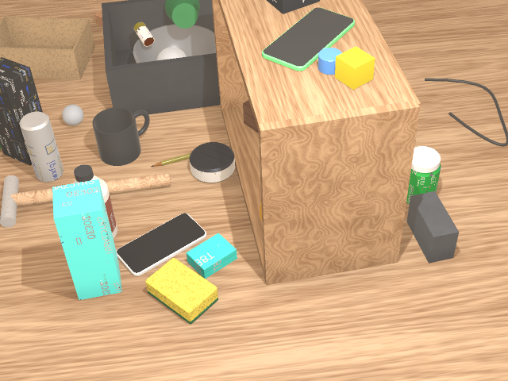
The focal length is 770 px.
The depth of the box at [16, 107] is 1.41 m.
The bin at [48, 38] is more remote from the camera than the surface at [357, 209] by 0.60 m.
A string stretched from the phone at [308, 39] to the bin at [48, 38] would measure 0.83 m.
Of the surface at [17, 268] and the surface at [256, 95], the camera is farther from the surface at [17, 268].
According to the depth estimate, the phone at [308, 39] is 1.18 m from the camera.
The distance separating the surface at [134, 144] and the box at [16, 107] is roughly 0.23 m.
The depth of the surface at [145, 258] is 1.31 m.
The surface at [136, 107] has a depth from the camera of 1.59 m.
